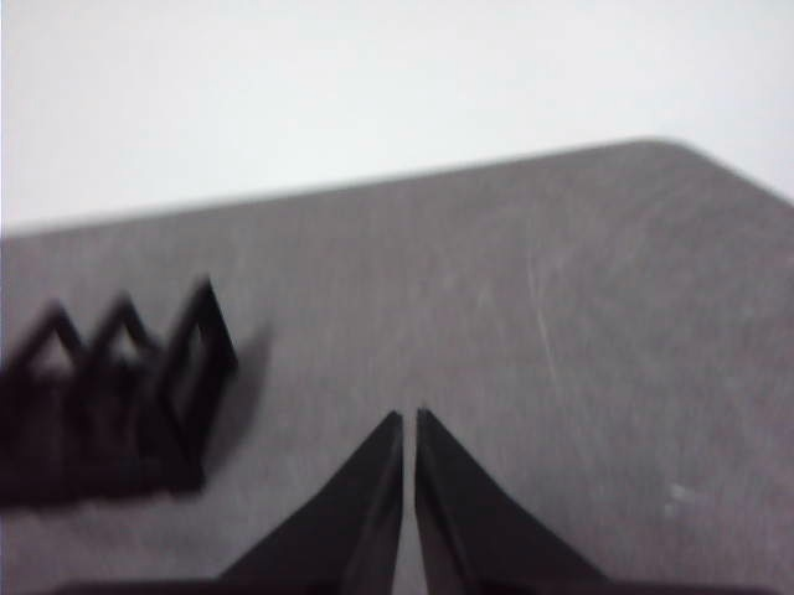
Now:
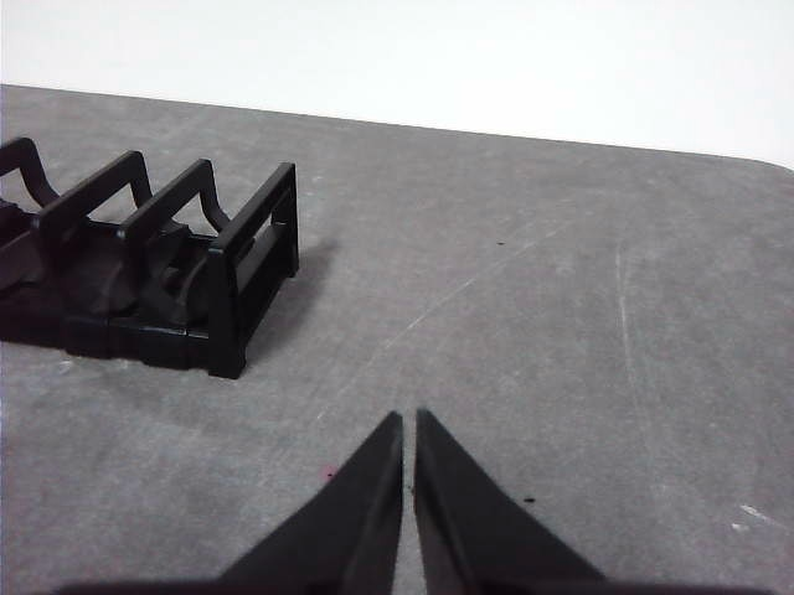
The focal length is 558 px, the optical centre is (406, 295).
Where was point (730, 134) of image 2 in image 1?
[610, 127]
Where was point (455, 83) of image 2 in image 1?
[352, 140]
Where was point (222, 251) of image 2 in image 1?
[153, 385]
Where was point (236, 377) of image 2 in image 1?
[198, 489]
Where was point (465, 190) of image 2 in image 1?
[383, 241]
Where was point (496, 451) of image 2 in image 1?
hidden
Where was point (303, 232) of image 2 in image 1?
[236, 326]
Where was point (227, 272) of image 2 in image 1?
[161, 403]
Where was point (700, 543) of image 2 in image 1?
[639, 533]
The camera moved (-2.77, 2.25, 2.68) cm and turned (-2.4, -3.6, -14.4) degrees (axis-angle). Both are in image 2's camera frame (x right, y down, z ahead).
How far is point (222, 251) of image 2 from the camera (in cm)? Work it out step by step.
Match in image 1: (153, 385)
Lens distortion: small
Without the rotation = (153, 385) rotated by (2.4, 3.6, 14.4) degrees = (184, 300)
Disparity in y = 300 - 251 = 49 px
Pixels from centre = 300 - 295 = 5 px
Depth = (focal length × move down - pixels from centre × move ahead) / disparity = (558 × 2.25 - 5 × 2.68) / 49 = (1255.5 - 13.4) / 49 = 1242.1 / 49 = 25.3 cm
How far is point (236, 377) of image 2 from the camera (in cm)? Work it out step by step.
Match in image 1: (198, 489)
Lens distortion: small
Without the rotation = (198, 489) rotated by (2.4, 3.6, 14.4) degrees = (202, 408)
Disparity in x = 202 - 236 = -34 px
Pixels from centre = 202 - 406 = -204 px
Depth = (focal length × move right - pixels from centre × move ahead) / disparity = (558 × (-2.77) - (-204) × 2.68) / (-34) = (-1545.66 - (-546.72)) / (-34) = -998.94 / (-34) = 29.4 cm
